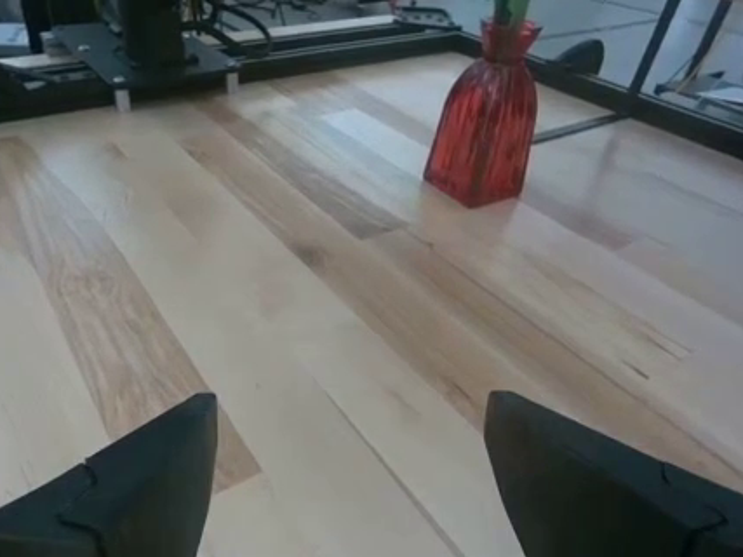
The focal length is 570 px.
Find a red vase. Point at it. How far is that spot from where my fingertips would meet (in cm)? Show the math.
Where the fingertips would meet: pixel (354, 412), depth ≈ 10.9 cm
Red vase: pixel (484, 131), depth ≈ 36.2 cm
Ahead = object depth - fingertip depth = 36.2 - 10.9 = 25.3 cm
Right of the fingertips ≈ 10.9 cm
Down from the fingertips ≈ -13.7 cm
Distance = √(ahead² + right² + down²) = √(25.3² + 10.9² + (-13.7)²) = 30.8 cm
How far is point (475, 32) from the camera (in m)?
0.673
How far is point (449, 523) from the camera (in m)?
0.203
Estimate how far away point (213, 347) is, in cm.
27.0
